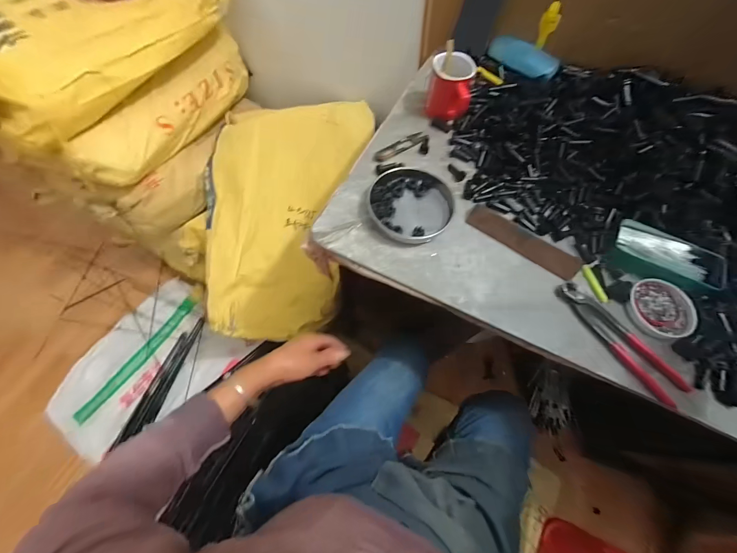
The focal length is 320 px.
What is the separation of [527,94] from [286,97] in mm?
783

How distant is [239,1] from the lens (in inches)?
36.71

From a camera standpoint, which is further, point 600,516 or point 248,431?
point 600,516

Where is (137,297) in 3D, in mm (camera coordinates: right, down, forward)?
(-989, 88, 1350)

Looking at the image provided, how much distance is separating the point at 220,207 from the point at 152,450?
0.786 metres

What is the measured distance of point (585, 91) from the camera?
633 millimetres

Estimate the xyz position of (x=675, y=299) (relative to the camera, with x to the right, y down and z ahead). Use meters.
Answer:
(0.470, 0.036, 0.482)

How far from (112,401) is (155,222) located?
70.0 cm

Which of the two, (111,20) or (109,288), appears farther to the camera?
(109,288)

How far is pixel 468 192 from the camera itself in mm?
561

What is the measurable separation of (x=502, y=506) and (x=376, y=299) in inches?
23.33

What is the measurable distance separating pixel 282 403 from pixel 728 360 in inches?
37.38

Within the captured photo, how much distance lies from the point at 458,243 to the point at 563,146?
28.2cm

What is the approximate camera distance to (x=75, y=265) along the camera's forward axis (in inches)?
53.07

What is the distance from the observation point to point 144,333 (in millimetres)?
1240

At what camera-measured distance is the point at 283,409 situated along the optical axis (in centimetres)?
94.2

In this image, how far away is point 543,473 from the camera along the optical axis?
3.571ft

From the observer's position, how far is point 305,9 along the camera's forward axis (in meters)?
0.888

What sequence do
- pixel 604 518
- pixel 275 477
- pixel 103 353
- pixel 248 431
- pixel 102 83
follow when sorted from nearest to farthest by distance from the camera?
1. pixel 275 477
2. pixel 102 83
3. pixel 248 431
4. pixel 604 518
5. pixel 103 353

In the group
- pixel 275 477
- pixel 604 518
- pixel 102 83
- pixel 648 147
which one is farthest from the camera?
pixel 604 518

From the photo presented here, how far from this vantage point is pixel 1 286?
1331 mm

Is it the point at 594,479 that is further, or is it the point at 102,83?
the point at 594,479

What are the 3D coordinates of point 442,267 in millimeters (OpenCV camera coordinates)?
(117, -14, 499)
